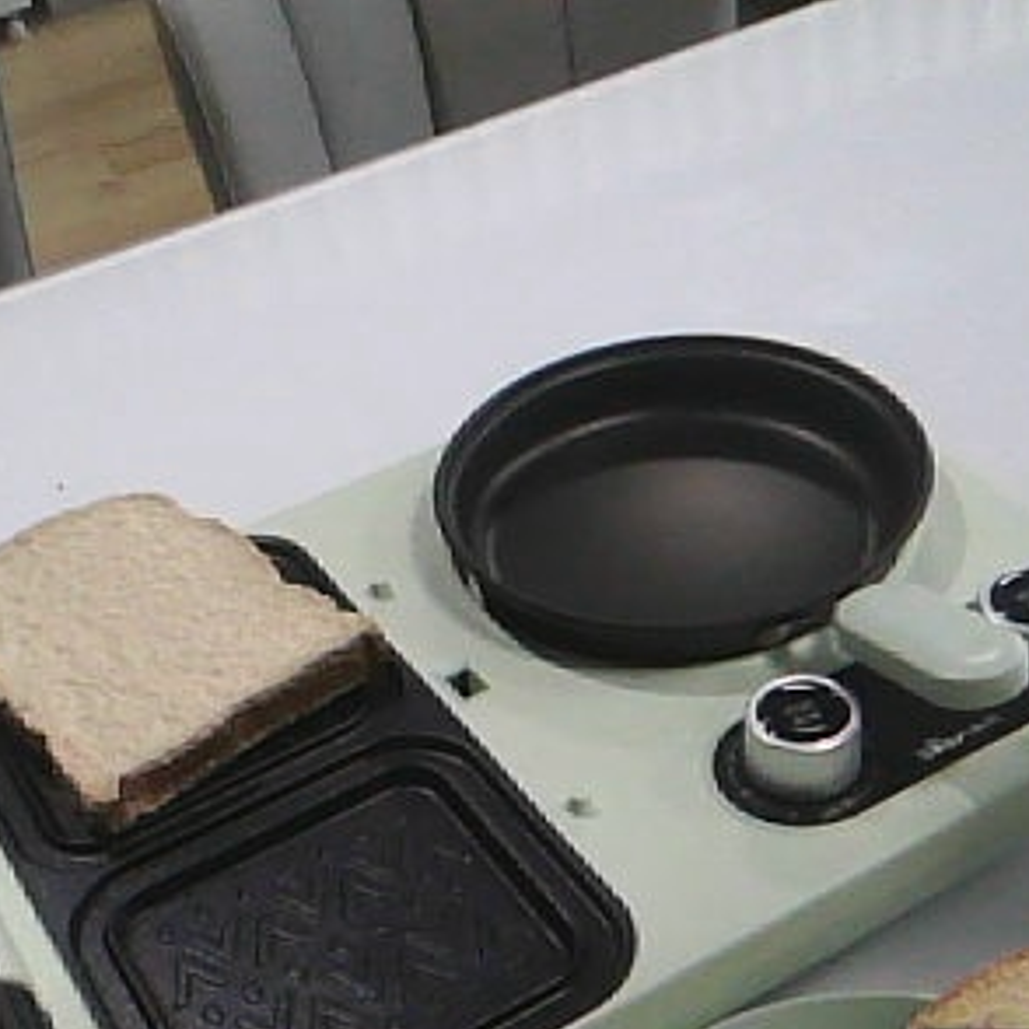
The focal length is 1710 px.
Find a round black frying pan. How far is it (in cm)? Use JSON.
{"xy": [666, 502], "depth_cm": 60.4}
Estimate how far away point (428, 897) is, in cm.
48.8
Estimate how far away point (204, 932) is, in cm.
49.1
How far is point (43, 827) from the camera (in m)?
0.53
